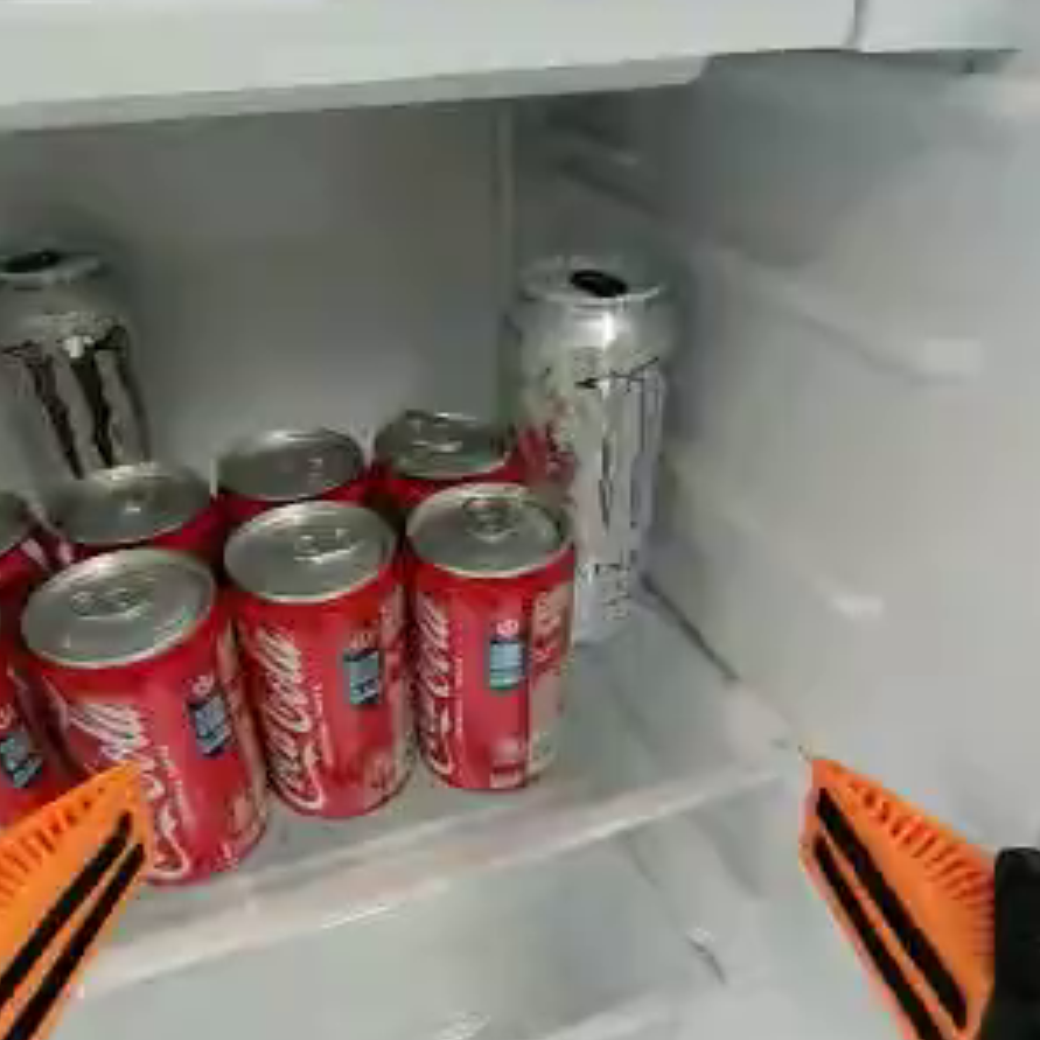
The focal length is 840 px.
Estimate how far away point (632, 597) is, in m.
0.371
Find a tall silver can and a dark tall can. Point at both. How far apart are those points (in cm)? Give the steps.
Tall silver can: at (593, 428), depth ≈ 31.7 cm
Dark tall can: at (61, 369), depth ≈ 33.6 cm
Gap in the image plane ≈ 21.3 cm
Depth gap = 33.6 - 31.7 = 1.9 cm
Straight-line distance = sqrt(gap in the image plane^2 + depth gap^2) = sqrt(21.3^2 + 1.9^2) = 21.4 cm
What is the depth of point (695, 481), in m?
0.353
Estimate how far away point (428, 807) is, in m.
0.306
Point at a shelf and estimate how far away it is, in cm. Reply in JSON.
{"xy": [365, 877], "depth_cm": 27.9}
